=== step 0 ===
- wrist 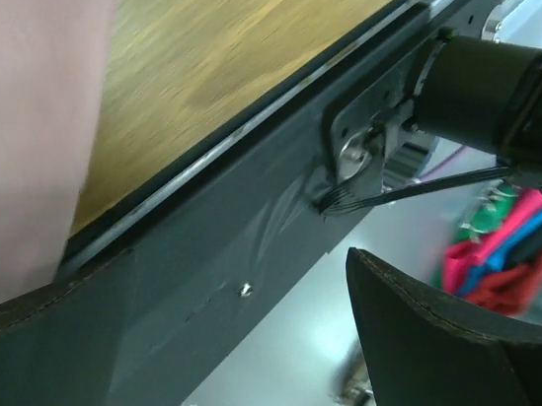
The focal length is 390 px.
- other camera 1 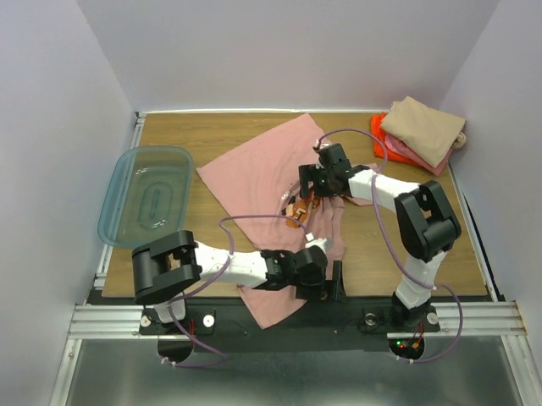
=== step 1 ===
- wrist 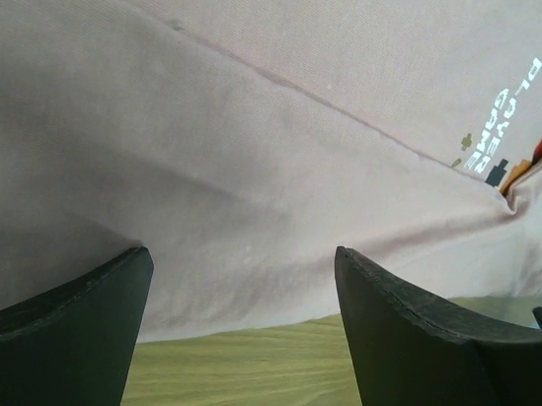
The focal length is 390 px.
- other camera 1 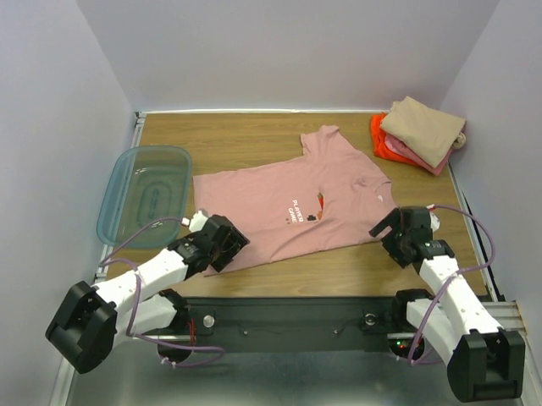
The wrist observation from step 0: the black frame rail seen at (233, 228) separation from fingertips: 1.9 in.
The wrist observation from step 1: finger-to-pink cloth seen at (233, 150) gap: 1.6 in.
